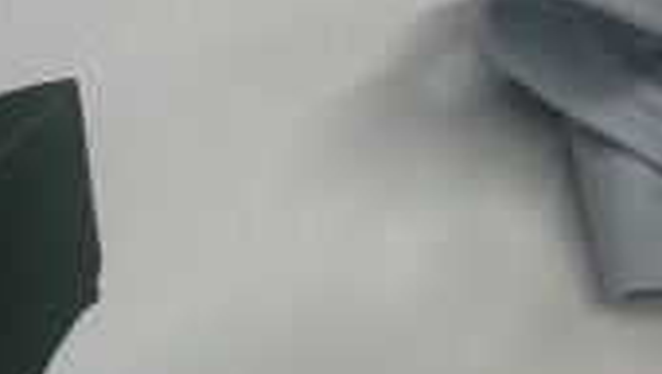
depth of the surface at (x=554, y=60)
Answer: 31 cm
I'd like the distance from the camera to the surface at (x=445, y=204).
Answer: 32 cm
Give me the range from the camera to the surface at (x=142, y=294).
Answer: 29 cm
Is the separation between the surface at (x=177, y=44) and the camera under 20 cm?
Answer: No
If I'm looking through this camera, how far away is the surface at (x=457, y=29)?
Answer: 39 cm
how far away is the surface at (x=586, y=360) from the camera in this shot
Answer: 28 cm
Measure how far the surface at (x=445, y=204) and the surface at (x=597, y=270) are from each other.
Answer: 6 cm
